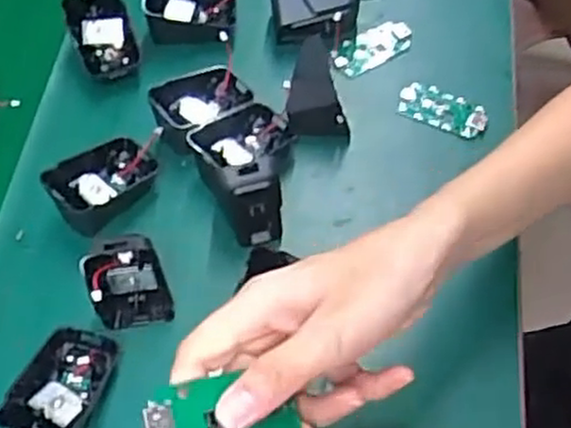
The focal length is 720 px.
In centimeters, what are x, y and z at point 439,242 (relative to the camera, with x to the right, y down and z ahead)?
(6.8, 1.3, 31.7)

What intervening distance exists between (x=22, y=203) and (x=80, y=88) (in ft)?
0.31

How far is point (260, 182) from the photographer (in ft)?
1.42

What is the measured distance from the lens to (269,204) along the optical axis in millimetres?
445

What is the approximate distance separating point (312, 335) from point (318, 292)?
0.064 ft

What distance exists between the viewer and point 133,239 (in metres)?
0.41

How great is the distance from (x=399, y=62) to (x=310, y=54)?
0.08 meters

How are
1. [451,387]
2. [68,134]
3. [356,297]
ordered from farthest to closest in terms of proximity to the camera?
[68,134] → [451,387] → [356,297]

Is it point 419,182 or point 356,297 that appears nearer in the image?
point 356,297

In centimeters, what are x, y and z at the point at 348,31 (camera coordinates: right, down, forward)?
(4.9, -14.2, 56.0)

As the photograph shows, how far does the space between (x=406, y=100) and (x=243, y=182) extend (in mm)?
167

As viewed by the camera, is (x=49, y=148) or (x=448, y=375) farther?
(x=49, y=148)

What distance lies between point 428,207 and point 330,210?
0.510ft

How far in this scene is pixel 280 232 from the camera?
477 millimetres

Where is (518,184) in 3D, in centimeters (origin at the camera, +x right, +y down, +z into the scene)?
(11.6, -1.5, 35.6)

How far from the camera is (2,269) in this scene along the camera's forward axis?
48.4 centimetres

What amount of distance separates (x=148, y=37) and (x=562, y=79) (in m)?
1.08

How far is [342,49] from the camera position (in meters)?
0.56

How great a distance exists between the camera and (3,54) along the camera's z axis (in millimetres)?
1380

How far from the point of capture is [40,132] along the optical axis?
51.8cm

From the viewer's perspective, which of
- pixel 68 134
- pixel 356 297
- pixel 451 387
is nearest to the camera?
pixel 356 297

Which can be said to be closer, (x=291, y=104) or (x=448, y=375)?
(x=448, y=375)

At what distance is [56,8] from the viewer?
1.40m
